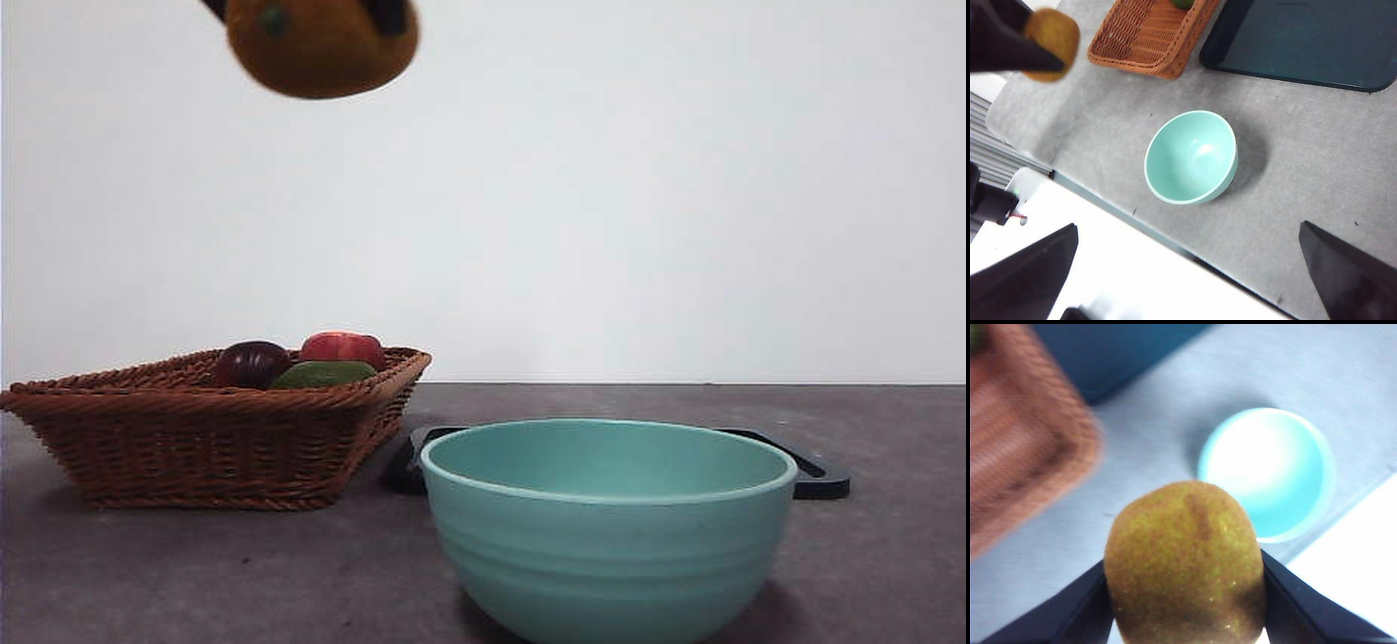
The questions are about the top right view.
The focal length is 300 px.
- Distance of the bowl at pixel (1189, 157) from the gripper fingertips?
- 0.287 m
